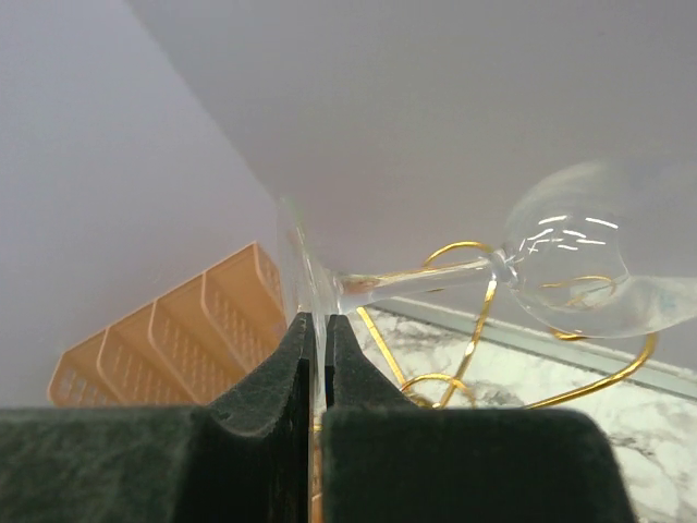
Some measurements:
Report the depth value at the point at column 135, row 77. Answer in a sentence.
Answer: From where the picture was taken, the point at column 135, row 77 is about 67.9 cm away.
Report the depth value at the point at column 650, row 64. Answer in a sentence.
Answer: From where the picture was taken, the point at column 650, row 64 is about 32.6 cm away.
Report the depth value at the point at column 379, row 392. Answer in a sentence.
Answer: From where the picture was taken, the point at column 379, row 392 is about 8.4 cm away.
Report the depth value at the point at column 117, row 47. Answer in a sentence.
Answer: From where the picture was taken, the point at column 117, row 47 is about 65.7 cm away.
